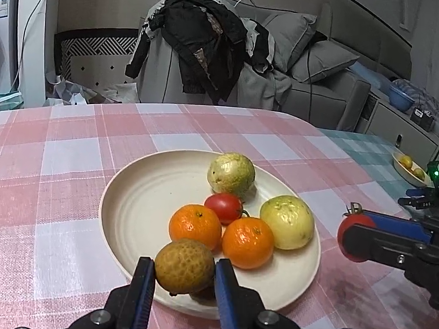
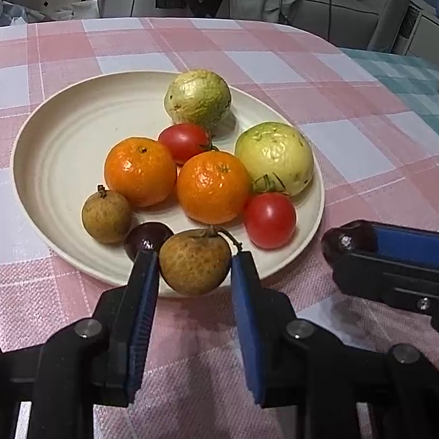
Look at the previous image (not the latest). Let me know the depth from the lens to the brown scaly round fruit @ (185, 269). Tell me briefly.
Approximately 0.108 meters.
